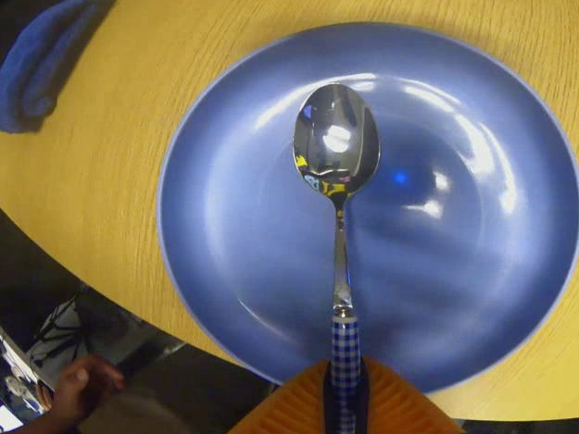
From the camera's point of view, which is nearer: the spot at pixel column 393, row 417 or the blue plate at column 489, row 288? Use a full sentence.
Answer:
Between the spot at pixel column 393, row 417 and the blue plate at column 489, row 288, the one more in the foreground is the spot at pixel column 393, row 417.
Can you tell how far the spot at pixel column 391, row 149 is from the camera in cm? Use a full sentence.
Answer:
The spot at pixel column 391, row 149 lies at roughly 13.5 cm from the camera.
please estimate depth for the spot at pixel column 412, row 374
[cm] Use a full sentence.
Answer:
Looking through the camera, the spot at pixel column 412, row 374 is about 12.5 cm away.
